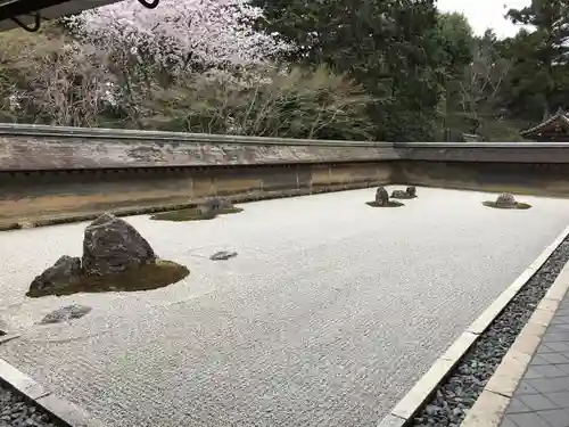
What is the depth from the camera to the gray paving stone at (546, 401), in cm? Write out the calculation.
Opposite edges: (518, 401), (568, 398)
Physical span across the line of sight ≈ 24.9 cm
Span in pixels = √((568 − 518)² + (401 − 398)²) = 50 px
Focal length ≈ 450 px
Depth = focal length × physical span ÷ span in pixels = 450 × 24.9 ÷ 50 = 224.1 cm
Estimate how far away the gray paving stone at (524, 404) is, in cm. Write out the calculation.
Opposite edges: (509, 404), (542, 402)
Physical span across the line of sight ≈ 15.7 cm
Span in pixels = √((542 − 509)² + (404 − 402)²) = 33 px
Depth = focal length × physical span ÷ span in pixels = 450 × 15.7 ÷ 33 = 214.1 cm
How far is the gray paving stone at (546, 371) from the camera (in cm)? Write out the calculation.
Opposite edges: (526, 372), (568, 370)
Physical span across the line of sight ≈ 24.4 cm
Span in pixels = √((568 − 526)² + (372 − 370)²) = 42 px
Depth = focal length × physical span ÷ span in pixels = 450 × 24.4 ÷ 42 = 261.4 cm
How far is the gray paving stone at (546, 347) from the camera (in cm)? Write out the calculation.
Opposite edges: (536, 352), (555, 350)
Physical span across the line of sight ≈ 11.7 cm
Span in pixels = √((555 − 536)² + (352 − 350)²) = 19 px
Depth = focal length × physical span ÷ span in pixels = 450 × 11.7 ÷ 19 = 277.1 cm
